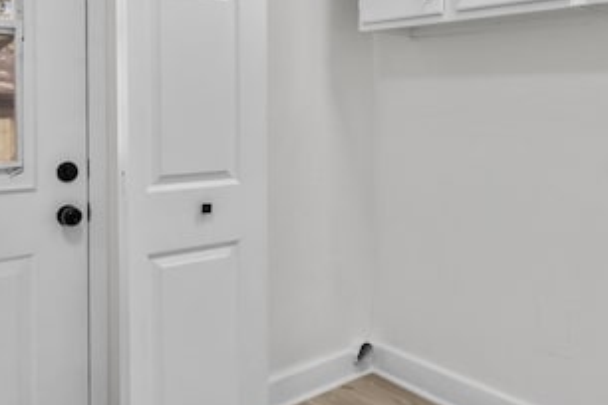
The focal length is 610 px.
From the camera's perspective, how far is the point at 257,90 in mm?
1996

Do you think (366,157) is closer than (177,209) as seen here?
No

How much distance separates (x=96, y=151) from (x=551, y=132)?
1566mm

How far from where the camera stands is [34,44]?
1882 millimetres

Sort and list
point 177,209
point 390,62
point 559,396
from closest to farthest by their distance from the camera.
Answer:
point 177,209, point 559,396, point 390,62

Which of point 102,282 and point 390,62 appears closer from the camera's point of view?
point 102,282

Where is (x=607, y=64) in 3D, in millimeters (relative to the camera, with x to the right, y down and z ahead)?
(1008, -457, 1938)

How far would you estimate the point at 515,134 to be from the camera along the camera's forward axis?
2.24m

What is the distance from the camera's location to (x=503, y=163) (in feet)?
7.56

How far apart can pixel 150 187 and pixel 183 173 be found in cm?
12

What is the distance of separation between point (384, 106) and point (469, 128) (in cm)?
48

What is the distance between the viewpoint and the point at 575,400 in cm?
221

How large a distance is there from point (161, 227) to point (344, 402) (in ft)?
4.18

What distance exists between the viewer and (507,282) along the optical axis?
237 centimetres

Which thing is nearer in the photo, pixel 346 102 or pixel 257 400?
pixel 257 400

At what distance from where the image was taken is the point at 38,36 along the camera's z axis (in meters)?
1.88

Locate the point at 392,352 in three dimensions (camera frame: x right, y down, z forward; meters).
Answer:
(0.41, 0.66, 2.86)

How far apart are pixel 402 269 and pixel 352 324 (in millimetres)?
355

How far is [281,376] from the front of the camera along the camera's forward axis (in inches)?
105

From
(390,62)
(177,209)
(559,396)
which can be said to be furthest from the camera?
(390,62)

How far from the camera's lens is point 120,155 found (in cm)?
179

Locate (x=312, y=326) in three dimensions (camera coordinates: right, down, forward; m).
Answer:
(0.05, 0.52, 2.76)

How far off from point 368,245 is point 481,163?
741mm
